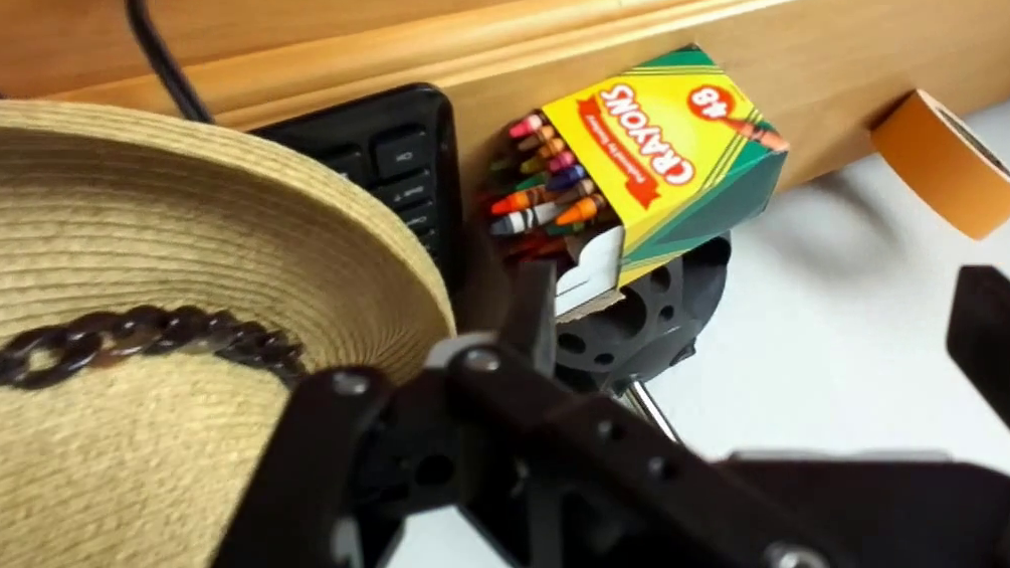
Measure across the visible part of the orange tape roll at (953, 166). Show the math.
True size ≈ 12.1 cm
Opposite edges: (891, 107), (1002, 224)
Apparent size = √((1002 − 891)² + (224 − 107)²) = 161 px
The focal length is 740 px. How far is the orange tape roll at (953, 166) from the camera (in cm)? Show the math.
Distance = focal length × true size / apparent size = 740 × 12.1 / 161 = 55.6 cm
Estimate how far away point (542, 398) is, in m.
0.10
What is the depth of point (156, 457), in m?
0.20
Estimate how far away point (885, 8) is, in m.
0.44
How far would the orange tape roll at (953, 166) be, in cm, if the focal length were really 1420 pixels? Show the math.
Distance = focal length × true size / apparent size = 1420 × 12.1 / 161 = 106.7 cm
